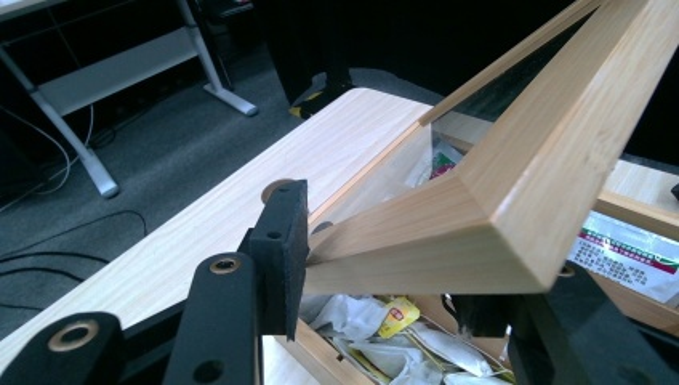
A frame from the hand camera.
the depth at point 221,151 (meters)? 1.647 m
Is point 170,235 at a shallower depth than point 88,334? no
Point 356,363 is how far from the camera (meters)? 0.203 m
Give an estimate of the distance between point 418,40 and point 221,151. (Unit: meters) 0.998 m
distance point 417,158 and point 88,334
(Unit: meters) 0.297 m
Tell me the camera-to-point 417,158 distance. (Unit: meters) 0.325 m
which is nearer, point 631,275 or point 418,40 point 631,275
